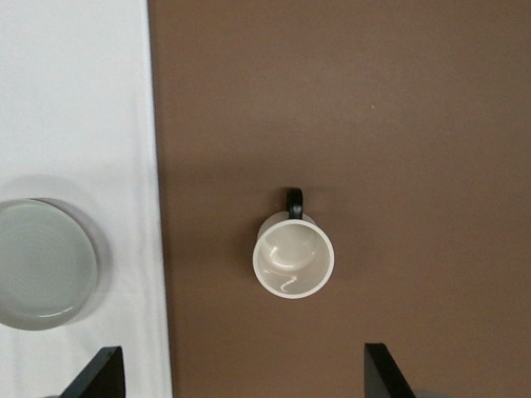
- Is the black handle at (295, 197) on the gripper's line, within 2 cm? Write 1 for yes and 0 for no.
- 0
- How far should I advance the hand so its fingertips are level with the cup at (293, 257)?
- 39 cm
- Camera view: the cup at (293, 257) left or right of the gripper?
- right
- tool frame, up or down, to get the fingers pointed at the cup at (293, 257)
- down
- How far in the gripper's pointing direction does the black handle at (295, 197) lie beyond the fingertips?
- 36 cm
